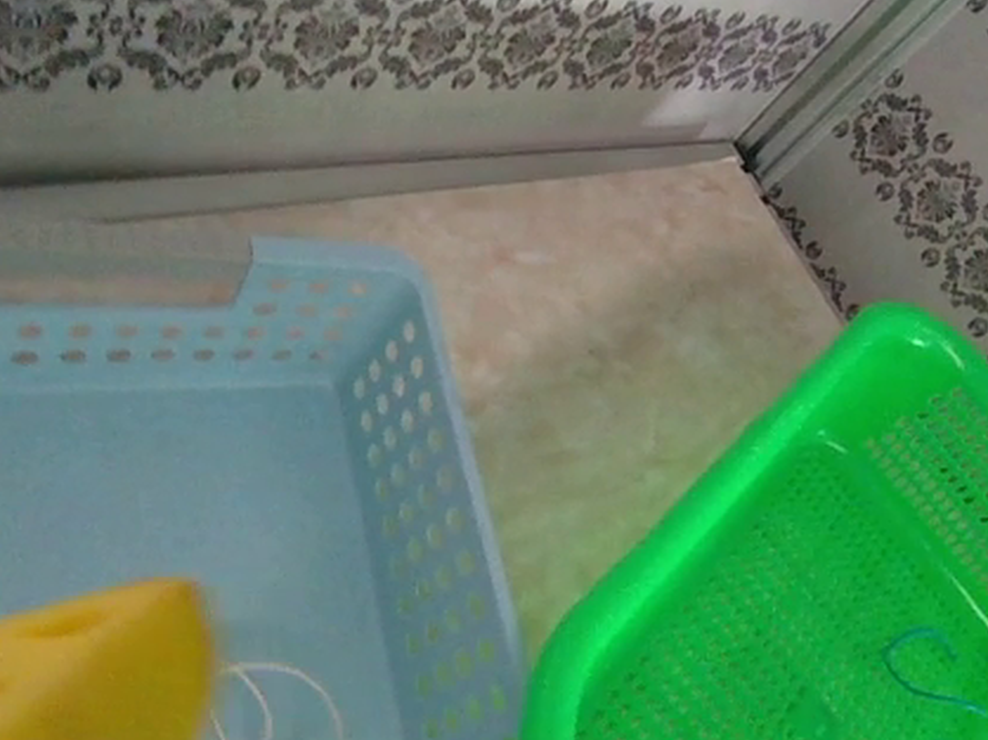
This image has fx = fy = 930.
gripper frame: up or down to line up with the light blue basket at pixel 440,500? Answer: down
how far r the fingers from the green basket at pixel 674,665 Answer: approx 35.0 cm
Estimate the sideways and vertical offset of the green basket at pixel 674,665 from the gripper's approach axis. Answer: right 2.6 cm / down 26.1 cm
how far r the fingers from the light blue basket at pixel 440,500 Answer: approx 24.2 cm
